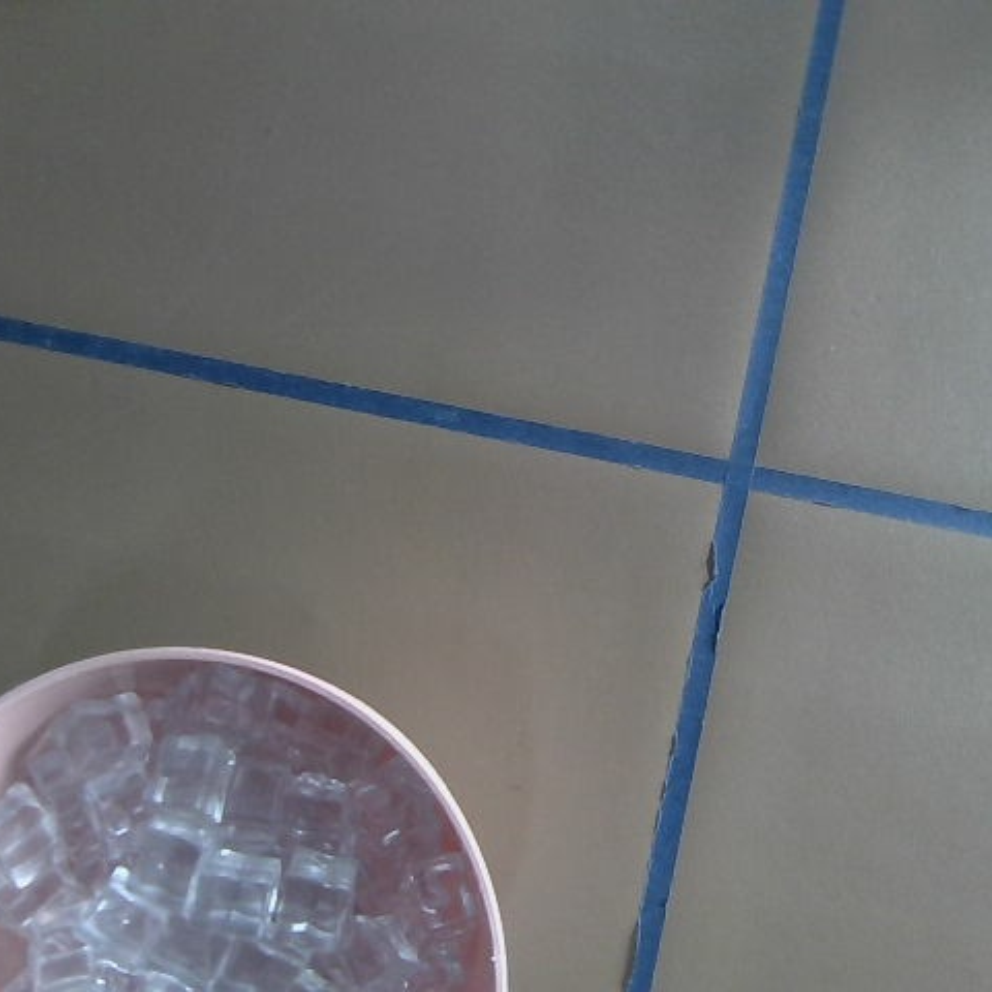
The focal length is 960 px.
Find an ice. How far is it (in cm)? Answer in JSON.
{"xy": [232, 897], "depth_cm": 31.9}
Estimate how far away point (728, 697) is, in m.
0.383
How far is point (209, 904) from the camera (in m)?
0.319
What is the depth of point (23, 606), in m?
0.391
